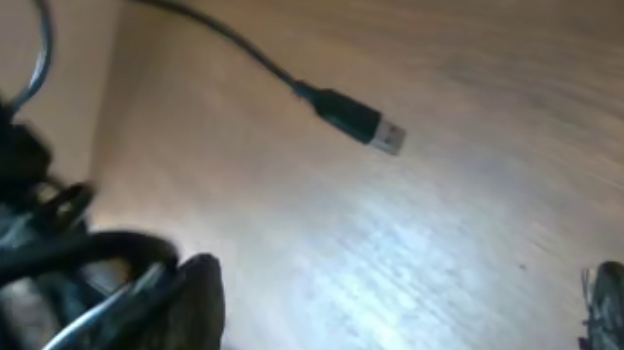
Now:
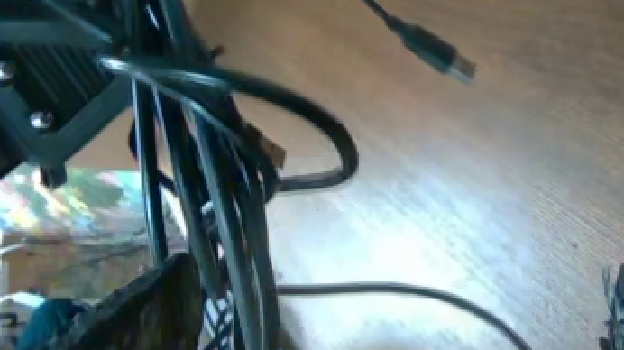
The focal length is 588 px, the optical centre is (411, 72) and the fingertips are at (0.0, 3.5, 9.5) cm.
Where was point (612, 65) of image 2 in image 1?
[541, 74]
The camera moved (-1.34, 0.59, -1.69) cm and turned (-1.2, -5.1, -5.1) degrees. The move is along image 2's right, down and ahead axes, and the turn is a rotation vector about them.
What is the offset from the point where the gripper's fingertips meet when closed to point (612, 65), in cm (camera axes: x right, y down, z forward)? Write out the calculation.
Match in image 1: (541, 74)
Lens distortion: small
Without the rotation = (541, 74) rotated by (1.2, 5.1, 5.1) degrees = (597, 76)
Disparity in x = 597 - 612 = -15 px
Pixels from centre = 597 - 411 = 186 px
Depth = (focal length × move right - pixels from centre × move ahead) / disparity = (588 × (-1.34) - 186 × (-1.69)) / (-15) = (-787.92 - (-314.34)) / (-15) = -473.58 / (-15) = 31.6 cm
Right of the camera = (x - centre x) × depth / focal length = (612 - 411) × 31.6 / 588 = 10.8 cm
Down from the camera = (y - centre y) × depth / focal length = (65 - 72) × 31.6 / 588 = -0.4 cm
Offset = (right, down, depth) - fingertips = (10.8, -0.4, 31.6) - (0.0, 3.5, 9.5) = (10.8, -3.9, 22.1) cm
Between the fingers? no
